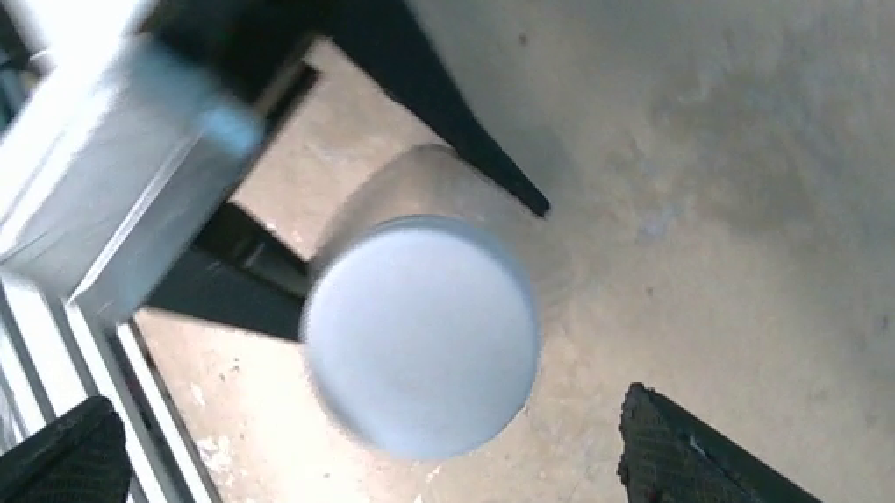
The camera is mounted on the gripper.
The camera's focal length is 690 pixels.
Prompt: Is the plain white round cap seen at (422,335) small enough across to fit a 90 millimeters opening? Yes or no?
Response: Yes.

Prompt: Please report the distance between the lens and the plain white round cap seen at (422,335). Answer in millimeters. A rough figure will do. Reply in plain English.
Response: 111 millimeters or so.

